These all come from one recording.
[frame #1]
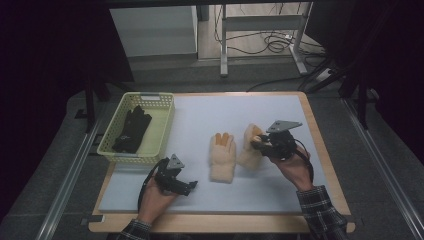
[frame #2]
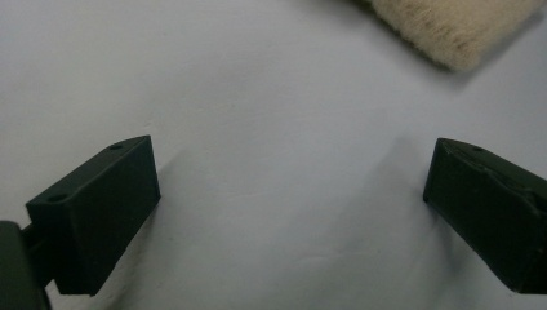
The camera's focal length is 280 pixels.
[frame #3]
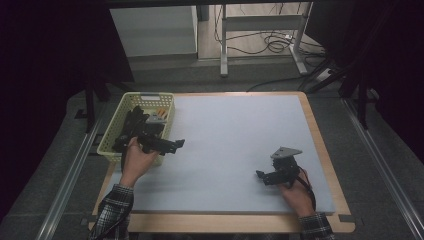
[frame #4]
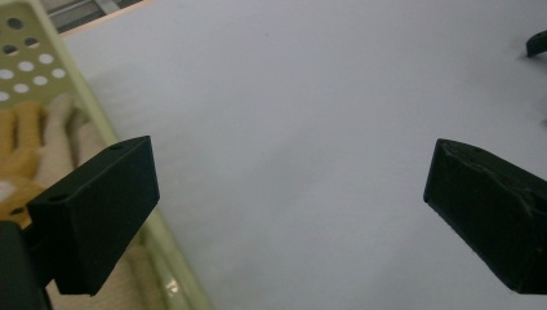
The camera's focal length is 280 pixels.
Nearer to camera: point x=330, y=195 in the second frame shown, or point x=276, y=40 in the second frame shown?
point x=330, y=195 in the second frame shown
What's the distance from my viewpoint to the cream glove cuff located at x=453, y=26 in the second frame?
11.4 centimeters
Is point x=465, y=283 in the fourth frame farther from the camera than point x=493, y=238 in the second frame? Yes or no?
yes
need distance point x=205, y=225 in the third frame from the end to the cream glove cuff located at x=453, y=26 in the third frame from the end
12.5 centimeters
